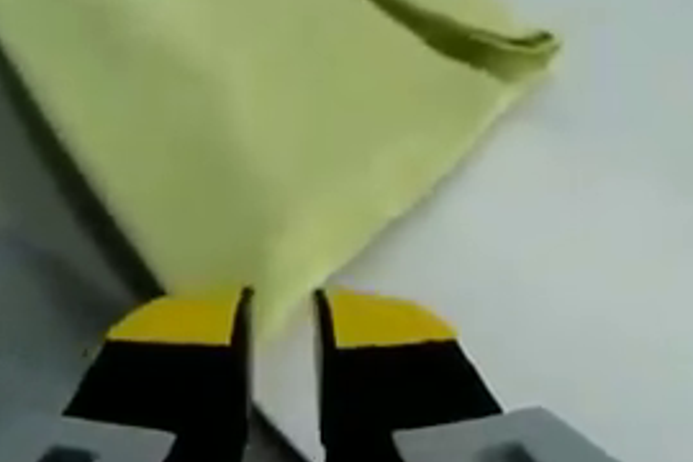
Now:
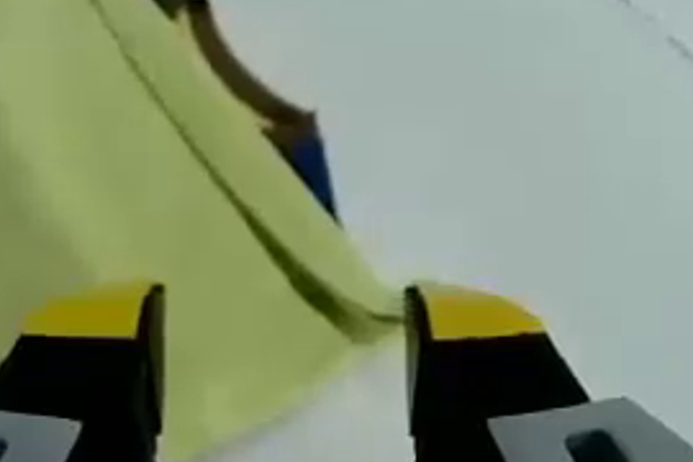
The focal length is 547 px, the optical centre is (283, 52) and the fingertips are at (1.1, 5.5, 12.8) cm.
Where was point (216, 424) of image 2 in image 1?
[386, 201]
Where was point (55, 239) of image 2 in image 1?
[174, 61]
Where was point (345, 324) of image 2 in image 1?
[493, 66]
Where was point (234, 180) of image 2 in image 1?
out of view
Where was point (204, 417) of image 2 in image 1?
[371, 195]
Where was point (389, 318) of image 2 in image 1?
[535, 40]
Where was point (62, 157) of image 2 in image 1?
out of view
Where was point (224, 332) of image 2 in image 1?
[373, 105]
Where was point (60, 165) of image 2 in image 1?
out of view
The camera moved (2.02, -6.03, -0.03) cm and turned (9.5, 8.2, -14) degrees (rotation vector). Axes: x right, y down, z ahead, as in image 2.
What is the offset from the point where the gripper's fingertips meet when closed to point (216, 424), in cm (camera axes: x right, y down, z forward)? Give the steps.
Same point in image 1: (386, 201)
Lens distortion: too large to triangulate
Depth ≈ 17.9 cm
Right of the camera ≈ -2.6 cm
Down from the camera ≈ 14.8 cm
From the fingertips = (right, down, depth) - fingertips = (-2.6, 14.8, 17.9) - (1.1, 5.5, 12.8) = (-3.7, 9.3, 5.1) cm
Is that point where the fingertips would close? no
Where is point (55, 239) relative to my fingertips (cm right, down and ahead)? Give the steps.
Same point in image 1: (174, 61)
Lens distortion: too large to triangulate
Depth ≈ 22.4 cm
Right of the camera ≈ -10.4 cm
Down from the camera ≈ 8.6 cm
From the fingertips = (right, down, depth) - fingertips = (-10.4, 8.6, 22.4) - (1.1, 5.5, 12.8) = (-11.5, 3.1, 9.6) cm
Is that point where the fingertips would close? no
